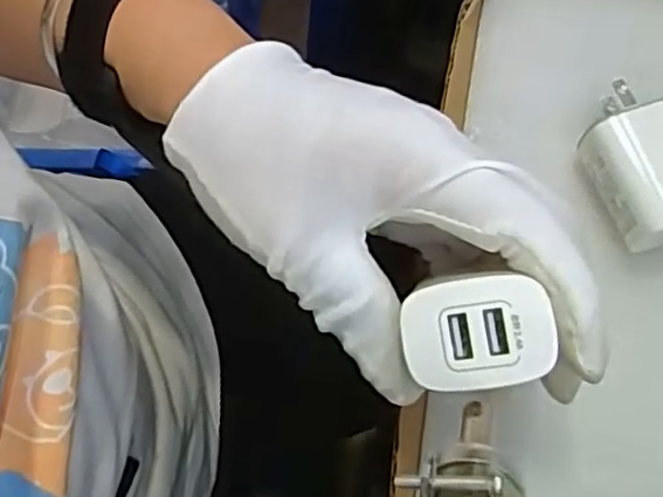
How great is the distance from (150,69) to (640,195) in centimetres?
17.9

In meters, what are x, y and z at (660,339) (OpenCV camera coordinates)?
(0.118, 0.032, 0.262)

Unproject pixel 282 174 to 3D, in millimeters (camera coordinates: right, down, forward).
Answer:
(-14, -21, 203)

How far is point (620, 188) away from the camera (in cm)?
25.8

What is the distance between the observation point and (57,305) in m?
0.25

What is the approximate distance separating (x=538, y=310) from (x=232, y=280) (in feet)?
1.23

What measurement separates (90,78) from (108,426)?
139 mm

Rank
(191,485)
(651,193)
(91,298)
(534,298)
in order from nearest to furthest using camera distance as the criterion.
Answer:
(534,298) → (651,193) → (91,298) → (191,485)

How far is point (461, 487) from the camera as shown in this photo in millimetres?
145

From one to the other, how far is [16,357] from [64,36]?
0.12 meters

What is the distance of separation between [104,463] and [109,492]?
0.051 ft

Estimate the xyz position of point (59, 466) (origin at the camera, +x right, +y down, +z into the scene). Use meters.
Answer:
(-0.096, 0.076, 0.258)

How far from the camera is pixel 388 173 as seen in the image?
19.8cm

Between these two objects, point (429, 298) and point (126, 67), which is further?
point (126, 67)

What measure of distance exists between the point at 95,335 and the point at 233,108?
0.13m

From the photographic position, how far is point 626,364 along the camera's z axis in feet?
0.85

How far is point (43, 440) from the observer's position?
255 millimetres

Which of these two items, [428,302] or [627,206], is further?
[627,206]

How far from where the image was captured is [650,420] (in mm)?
254

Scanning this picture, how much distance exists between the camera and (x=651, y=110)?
0.856ft

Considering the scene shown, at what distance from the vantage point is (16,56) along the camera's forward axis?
314 mm

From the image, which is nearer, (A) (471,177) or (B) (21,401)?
(A) (471,177)

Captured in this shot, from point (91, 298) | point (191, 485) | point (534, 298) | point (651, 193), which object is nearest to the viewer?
point (534, 298)
